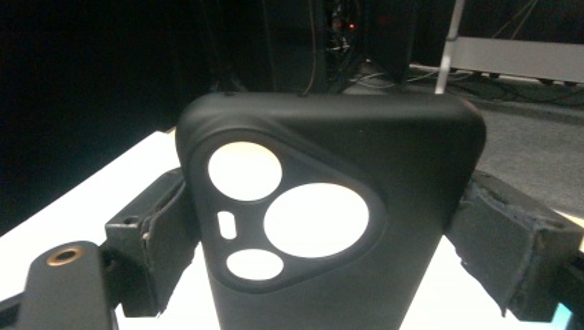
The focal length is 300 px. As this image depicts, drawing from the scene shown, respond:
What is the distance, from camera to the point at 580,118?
1.451 m

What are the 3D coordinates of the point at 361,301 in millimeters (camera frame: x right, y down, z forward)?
(23, 44, 96)

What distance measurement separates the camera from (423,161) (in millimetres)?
75

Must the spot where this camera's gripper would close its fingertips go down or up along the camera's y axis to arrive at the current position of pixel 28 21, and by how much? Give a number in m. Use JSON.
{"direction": "up", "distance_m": 0.418}

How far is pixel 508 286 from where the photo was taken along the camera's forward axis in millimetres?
69

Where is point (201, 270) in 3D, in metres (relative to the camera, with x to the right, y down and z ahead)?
(-0.105, 0.124, 0.350)

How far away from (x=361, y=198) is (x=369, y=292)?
0.036 m

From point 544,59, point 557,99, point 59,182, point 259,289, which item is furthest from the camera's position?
point 557,99

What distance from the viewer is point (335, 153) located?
0.072 m

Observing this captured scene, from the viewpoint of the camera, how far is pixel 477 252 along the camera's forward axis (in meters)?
0.078

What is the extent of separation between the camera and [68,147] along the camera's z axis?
102.0 centimetres

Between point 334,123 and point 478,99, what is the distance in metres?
1.950

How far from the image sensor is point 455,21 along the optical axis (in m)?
1.303

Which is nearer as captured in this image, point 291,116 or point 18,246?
point 291,116

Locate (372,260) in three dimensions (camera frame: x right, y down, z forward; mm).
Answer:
(24, 28, 88)

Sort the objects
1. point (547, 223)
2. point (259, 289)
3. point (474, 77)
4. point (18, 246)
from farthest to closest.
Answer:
point (474, 77) → point (18, 246) → point (259, 289) → point (547, 223)

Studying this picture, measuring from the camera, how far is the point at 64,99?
97.6 cm

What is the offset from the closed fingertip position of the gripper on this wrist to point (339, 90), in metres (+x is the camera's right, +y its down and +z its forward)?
(0.287, -0.465, 1.730)

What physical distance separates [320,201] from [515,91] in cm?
209.2

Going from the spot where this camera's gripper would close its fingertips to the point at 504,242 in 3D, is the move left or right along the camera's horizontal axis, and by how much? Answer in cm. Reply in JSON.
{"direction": "right", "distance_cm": 4.1}

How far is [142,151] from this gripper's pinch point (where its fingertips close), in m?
0.515

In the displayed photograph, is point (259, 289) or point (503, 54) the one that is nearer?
point (259, 289)

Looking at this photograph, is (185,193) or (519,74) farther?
(519,74)

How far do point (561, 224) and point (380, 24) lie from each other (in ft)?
6.111

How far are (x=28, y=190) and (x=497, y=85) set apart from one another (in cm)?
226.8

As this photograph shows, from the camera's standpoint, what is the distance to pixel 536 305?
0.218 feet

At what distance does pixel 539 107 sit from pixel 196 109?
200.5cm
